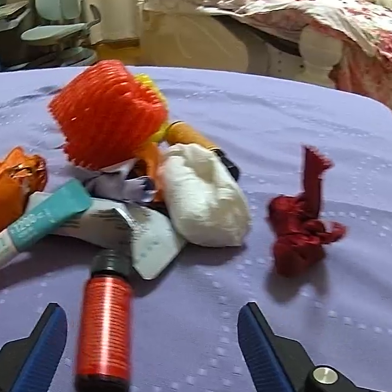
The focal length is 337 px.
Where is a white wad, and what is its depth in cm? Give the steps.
Position in the image: (207, 202)
Edges: (165, 203), (241, 189)
Span in pixels = sqrt((241 - 165)^2 + (203 - 189)^2) = 77 px
Actual span: about 4.4 cm
Distance = focal length * actual span / span in pixels = 337 * 4.4 / 77 = 19.3 cm
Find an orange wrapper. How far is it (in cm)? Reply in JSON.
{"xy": [11, 185], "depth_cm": 18.6}
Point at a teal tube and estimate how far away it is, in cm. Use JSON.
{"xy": [27, 232], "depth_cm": 17.5}
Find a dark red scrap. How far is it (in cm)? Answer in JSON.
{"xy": [302, 226], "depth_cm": 17.5}
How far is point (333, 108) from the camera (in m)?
0.317
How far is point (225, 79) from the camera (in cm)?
38.0
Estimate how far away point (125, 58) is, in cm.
237.6
